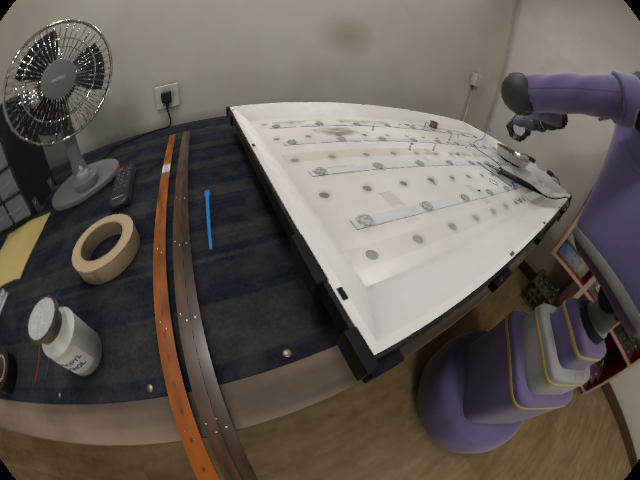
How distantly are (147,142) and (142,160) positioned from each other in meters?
0.151

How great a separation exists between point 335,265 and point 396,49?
43.49 inches

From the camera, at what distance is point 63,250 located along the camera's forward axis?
0.217 metres

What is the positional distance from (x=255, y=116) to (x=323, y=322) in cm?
51.5

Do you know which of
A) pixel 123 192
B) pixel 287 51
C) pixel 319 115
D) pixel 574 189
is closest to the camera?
pixel 123 192

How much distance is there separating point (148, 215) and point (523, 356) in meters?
0.960

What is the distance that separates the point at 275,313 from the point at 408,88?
1.201 meters

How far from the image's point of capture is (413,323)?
0.455ft

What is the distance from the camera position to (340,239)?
9.24 inches

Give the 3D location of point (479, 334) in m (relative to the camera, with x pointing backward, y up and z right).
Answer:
(-0.786, -0.407, 0.687)

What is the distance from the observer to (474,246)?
240 mm

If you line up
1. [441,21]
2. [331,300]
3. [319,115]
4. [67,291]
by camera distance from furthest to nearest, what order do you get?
[441,21], [319,115], [67,291], [331,300]

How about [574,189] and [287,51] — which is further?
[574,189]

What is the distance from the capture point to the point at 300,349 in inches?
7.69

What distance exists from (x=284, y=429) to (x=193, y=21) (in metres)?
1.429

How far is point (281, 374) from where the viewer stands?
176 mm

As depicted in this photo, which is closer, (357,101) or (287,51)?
(287,51)

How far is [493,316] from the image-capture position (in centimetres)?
107.4

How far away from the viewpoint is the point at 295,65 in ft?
2.270

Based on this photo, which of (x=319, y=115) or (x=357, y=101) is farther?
(x=357, y=101)

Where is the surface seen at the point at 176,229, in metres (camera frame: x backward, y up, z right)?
(-0.274, 0.014, -0.194)

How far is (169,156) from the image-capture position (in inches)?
17.17

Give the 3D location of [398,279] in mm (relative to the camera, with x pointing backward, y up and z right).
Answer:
(-199, -35, 70)
